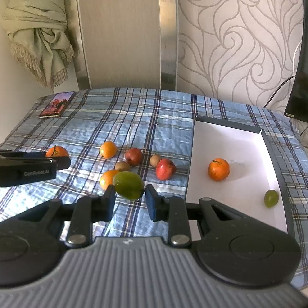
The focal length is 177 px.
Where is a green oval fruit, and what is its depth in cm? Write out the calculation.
Location: (128, 185)
Endpoints: (123, 198), (133, 172)
Apparent size = √((133 - 123)² + (198 - 172)²) = 28 px
True size ≈ 2.3 cm
Distance = focal length · true size / apparent size = 177 · 2.3 / 28 = 14.5 cm
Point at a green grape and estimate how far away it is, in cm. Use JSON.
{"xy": [271, 198], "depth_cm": 20.3}
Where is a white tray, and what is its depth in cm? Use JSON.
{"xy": [221, 135], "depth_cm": 35.6}
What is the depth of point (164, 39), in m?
0.481
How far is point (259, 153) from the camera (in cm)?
30.7
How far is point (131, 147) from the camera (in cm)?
35.8
